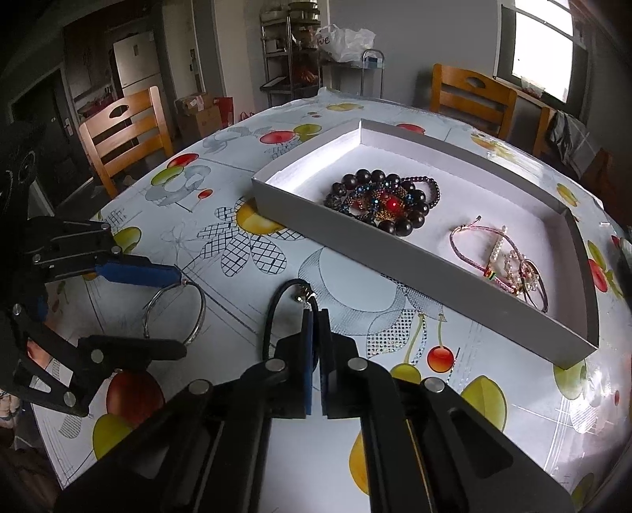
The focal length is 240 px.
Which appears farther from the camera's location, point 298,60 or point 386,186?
point 298,60

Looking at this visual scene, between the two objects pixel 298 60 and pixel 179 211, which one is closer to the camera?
pixel 179 211

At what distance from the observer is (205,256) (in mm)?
179

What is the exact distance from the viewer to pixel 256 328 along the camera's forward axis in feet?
0.46

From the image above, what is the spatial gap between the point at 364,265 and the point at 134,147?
121.0 cm

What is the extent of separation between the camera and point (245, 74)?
1.81 meters

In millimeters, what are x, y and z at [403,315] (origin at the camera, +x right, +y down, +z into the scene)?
(56, 35, 140)

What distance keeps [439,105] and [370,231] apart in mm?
1152

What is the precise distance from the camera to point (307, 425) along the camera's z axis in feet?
0.33

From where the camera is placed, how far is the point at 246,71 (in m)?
1.79

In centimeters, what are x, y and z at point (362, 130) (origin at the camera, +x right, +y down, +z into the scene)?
(6.6, -16.9, 28.2)

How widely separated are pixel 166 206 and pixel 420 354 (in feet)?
0.90

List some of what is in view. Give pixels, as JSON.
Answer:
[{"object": "bangle", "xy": [174, 312]}, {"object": "black cord", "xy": [271, 316]}]

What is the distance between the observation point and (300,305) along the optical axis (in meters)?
0.15

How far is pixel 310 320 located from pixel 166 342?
0.246 ft

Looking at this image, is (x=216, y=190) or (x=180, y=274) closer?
(x=180, y=274)

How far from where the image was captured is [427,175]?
0.798ft

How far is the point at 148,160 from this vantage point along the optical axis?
2.27 metres
